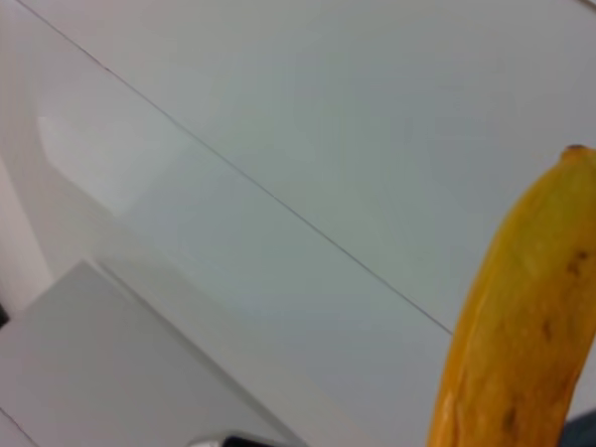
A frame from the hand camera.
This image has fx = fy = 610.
Q: Can you estimate how far the surface at x=353, y=305 is from the surface at x=388, y=245?
A: 14.0 cm
Q: Can you estimate how far the surface at x=222, y=60 is from the surface at x=217, y=376?
A: 88.6 cm
Q: Can you estimate how far the surface at x=75, y=396 is from the surface at x=117, y=267?
A: 29.5 cm
Q: Find the distance between the surface at x=388, y=245 and the camera.
A: 56.9 cm
Q: Compute the depth of the surface at x=75, y=396 in camera coordinates.
A: 127.2 cm
Q: Check which of the surface at x=353, y=305 and the surface at x=117, y=267 is farther from the camera.
A: The surface at x=117, y=267
Q: Distance from camera to the surface at x=222, y=60: does it exceed 30 cm? Return a boolean.
A: True
Q: Give me the range from the camera to the surface at x=240, y=56.
A: 53.0 cm
